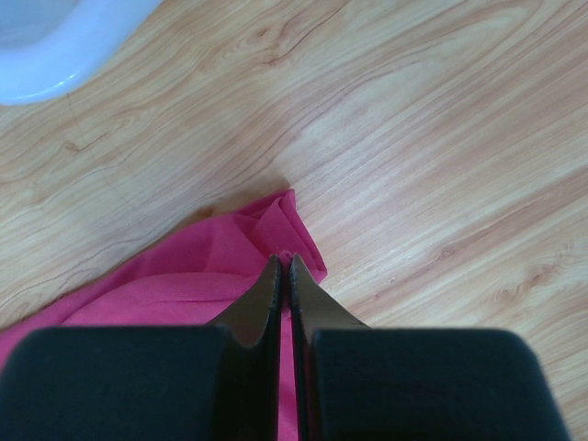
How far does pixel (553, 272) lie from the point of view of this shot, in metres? About 0.246 metres.
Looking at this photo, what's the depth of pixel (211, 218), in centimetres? About 21.4 centimetres.
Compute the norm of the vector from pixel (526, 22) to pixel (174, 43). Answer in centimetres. About 19.4 centimetres.
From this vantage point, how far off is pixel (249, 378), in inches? About 1.9 inches.
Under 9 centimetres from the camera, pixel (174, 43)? No.
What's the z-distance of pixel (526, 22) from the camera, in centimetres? About 19.5 centimetres.
